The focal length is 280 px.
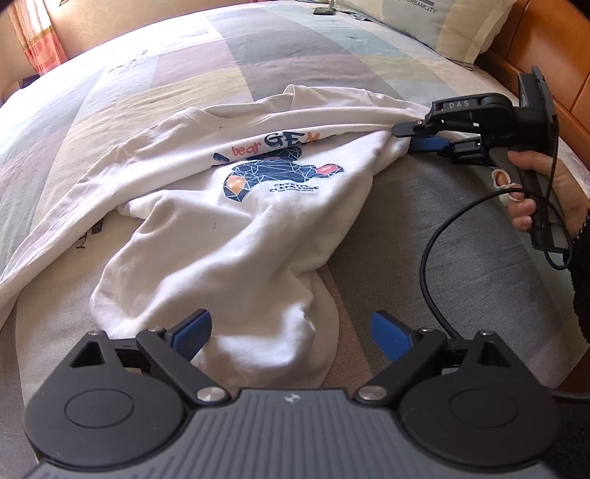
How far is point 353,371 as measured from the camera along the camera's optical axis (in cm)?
18.2

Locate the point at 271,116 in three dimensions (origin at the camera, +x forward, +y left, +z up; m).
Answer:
(0.311, 0.025, 0.163)

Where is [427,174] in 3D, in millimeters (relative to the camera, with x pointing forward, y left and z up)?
(283, -158, 87)

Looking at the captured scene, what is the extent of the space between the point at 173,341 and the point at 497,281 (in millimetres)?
279

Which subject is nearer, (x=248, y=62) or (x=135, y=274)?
(x=135, y=274)

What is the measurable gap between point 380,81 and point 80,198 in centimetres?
50.0

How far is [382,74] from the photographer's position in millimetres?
418

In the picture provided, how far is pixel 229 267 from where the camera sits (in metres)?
0.168

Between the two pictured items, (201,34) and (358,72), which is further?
(201,34)

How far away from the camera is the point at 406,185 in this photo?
272 millimetres

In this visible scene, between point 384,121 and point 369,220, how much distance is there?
14.6 centimetres

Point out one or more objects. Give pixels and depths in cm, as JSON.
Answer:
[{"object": "white T-shirt", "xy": [236, 206], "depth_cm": 20.4}, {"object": "patchwork bed cover", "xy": [258, 48], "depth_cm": 47.6}]

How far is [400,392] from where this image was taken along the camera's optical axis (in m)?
0.062

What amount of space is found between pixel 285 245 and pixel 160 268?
8.9cm

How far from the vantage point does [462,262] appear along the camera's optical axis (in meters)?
0.227

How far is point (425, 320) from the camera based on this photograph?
0.201 m

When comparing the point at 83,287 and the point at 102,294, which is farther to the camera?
the point at 83,287

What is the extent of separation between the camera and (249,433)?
0.048 metres
